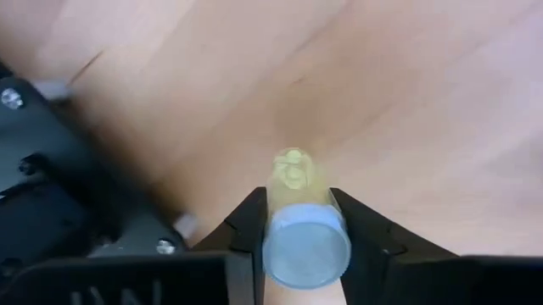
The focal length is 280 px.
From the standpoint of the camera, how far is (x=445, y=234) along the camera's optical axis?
14.2 centimetres

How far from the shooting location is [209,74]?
138 mm

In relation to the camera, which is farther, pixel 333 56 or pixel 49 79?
pixel 49 79

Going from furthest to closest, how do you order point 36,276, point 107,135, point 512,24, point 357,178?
1. point 107,135
2. point 357,178
3. point 512,24
4. point 36,276

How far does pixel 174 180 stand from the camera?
6.62 inches

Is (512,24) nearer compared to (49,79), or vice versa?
(512,24)

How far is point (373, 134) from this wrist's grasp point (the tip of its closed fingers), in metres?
0.052

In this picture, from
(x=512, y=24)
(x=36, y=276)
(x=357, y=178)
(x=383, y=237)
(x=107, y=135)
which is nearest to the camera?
(x=36, y=276)

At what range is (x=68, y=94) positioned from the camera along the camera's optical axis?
0.529 ft

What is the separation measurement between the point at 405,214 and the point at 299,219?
3.73 inches

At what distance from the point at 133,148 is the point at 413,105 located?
0.156 meters

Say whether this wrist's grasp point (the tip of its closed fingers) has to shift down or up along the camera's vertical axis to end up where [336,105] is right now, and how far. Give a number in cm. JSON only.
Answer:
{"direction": "up", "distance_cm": 4.3}

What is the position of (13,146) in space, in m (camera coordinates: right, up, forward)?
(-0.138, 0.005, 0.144)

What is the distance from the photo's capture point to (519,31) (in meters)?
0.104

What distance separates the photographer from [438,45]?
0.112m

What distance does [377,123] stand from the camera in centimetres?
12.9

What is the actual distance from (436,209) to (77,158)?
0.621ft

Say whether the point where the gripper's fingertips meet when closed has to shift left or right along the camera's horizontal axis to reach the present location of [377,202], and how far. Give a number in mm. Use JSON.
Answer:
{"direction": "right", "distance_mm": 45}

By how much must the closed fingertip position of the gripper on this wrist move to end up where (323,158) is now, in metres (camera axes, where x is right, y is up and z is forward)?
(0.015, 0.017, 0.032)

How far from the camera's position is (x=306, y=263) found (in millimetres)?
76

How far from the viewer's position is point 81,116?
0.166 m

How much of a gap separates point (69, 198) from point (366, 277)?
14.3cm

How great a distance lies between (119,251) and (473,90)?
0.198 metres

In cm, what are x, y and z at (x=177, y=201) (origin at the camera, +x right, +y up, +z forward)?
(-6.1, -2.9, 17.4)

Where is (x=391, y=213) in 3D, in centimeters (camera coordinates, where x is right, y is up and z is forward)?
(6.2, -3.1, 14.5)

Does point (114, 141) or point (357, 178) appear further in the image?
point (114, 141)

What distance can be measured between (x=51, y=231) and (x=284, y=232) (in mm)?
116
